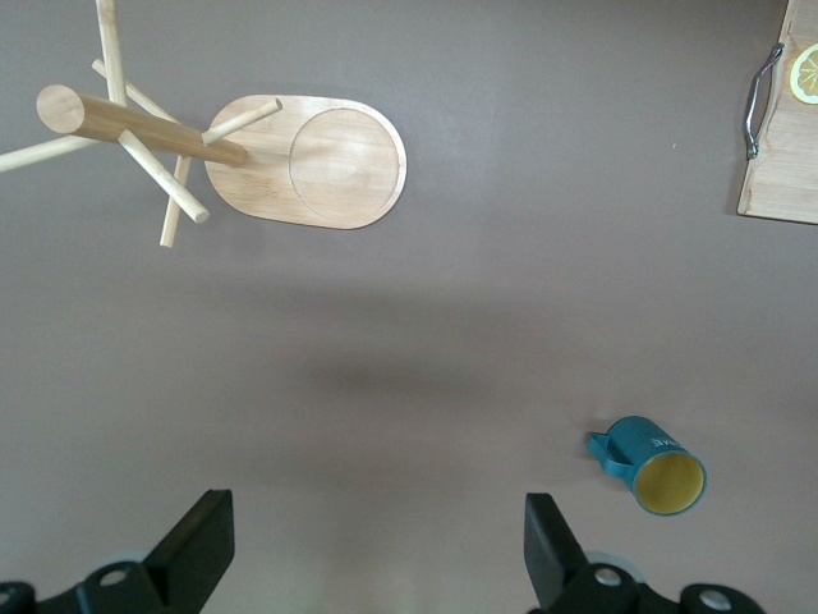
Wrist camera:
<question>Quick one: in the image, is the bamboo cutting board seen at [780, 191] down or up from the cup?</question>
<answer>up</answer>
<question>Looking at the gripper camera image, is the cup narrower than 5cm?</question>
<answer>no</answer>
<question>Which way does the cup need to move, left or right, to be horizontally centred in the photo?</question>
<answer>left</answer>
